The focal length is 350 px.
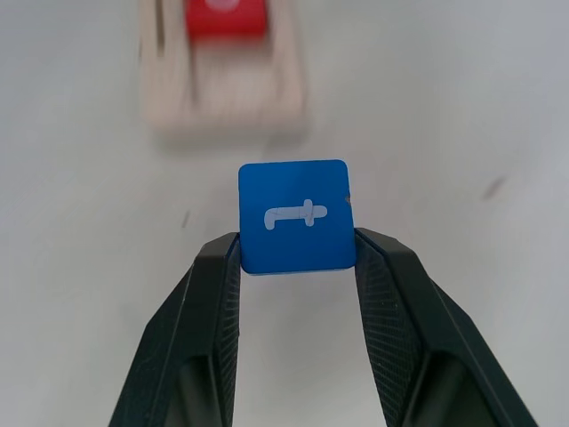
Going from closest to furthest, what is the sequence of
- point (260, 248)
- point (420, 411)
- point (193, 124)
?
point (420, 411), point (260, 248), point (193, 124)

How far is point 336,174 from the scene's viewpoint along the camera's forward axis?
3.98 inches

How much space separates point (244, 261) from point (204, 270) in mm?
21

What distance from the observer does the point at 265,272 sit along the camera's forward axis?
0.094 meters

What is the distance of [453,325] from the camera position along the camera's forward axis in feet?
0.203

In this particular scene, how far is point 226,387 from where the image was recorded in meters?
0.066

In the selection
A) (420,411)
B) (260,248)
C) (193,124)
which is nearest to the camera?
(420,411)

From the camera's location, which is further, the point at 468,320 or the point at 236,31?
the point at 236,31

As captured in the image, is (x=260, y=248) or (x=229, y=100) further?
(x=229, y=100)

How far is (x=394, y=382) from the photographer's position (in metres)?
0.069

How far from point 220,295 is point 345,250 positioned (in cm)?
4.0

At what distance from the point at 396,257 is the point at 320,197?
0.031 m

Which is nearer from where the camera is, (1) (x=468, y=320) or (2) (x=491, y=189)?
(1) (x=468, y=320)

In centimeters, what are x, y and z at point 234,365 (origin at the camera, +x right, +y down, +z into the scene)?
(-1.0, 3.3, 7.7)

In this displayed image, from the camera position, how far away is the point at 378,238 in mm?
88

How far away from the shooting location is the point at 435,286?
0.069 m

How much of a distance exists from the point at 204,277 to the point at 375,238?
43mm

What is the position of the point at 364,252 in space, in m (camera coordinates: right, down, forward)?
(0.021, 0.010, 0.088)

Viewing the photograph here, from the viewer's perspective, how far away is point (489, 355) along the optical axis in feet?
0.196

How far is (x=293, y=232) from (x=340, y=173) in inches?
0.88

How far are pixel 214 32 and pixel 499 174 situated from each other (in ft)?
0.432

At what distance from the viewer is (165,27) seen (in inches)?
5.33

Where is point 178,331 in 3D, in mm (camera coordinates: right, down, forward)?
(-18, 21, 62)
